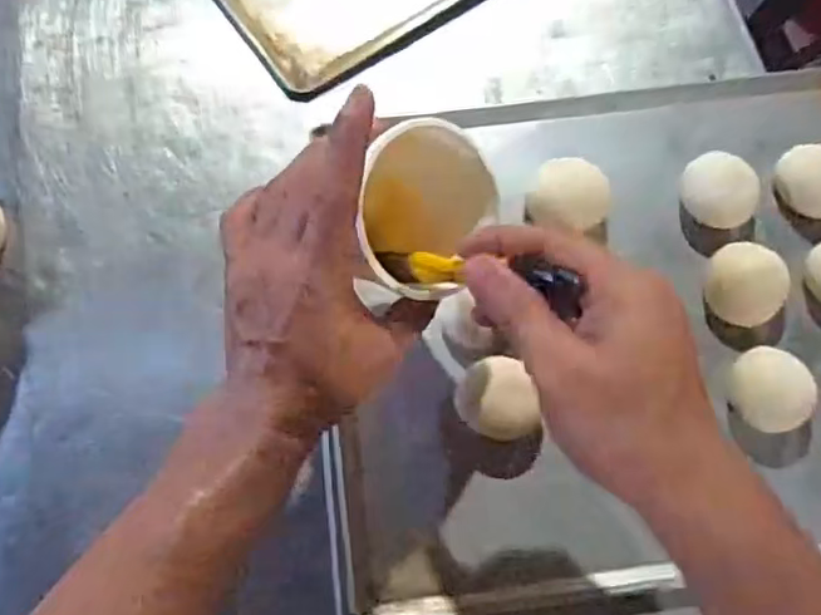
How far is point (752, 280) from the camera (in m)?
0.479
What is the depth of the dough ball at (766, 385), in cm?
47.8
